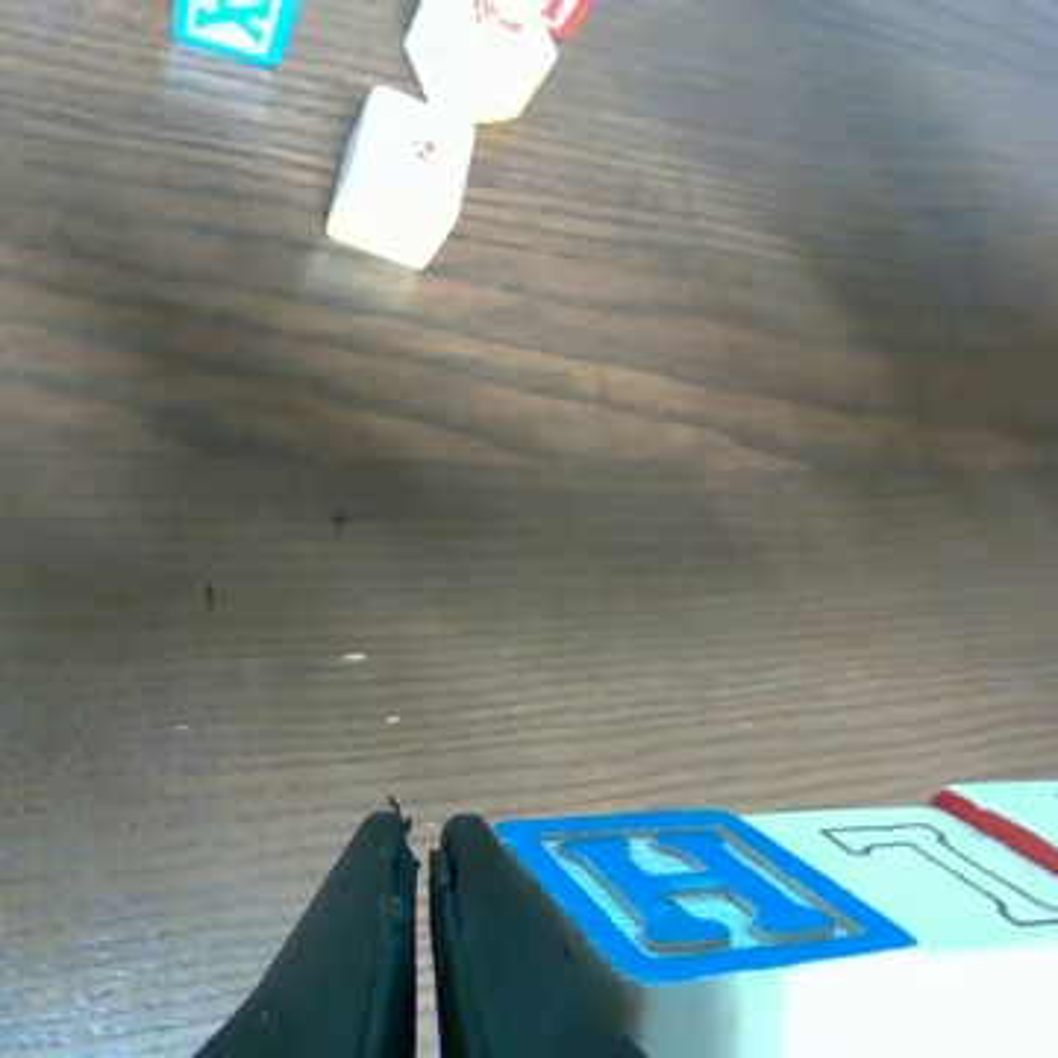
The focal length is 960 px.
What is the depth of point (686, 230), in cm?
31.5
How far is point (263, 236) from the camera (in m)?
0.257
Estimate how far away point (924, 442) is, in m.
0.329
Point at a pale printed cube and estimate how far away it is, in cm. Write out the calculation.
Location: (412, 136)
Edge pixels: (374, 255), (431, 104)
Size in pixels = √((431 - 374)² + (255 - 104)²) = 161 px
Real size ≈ 4.1 cm
Depth = focal length · real size / size in pixels = 960 · 4.1 / 161 = 24.4 cm
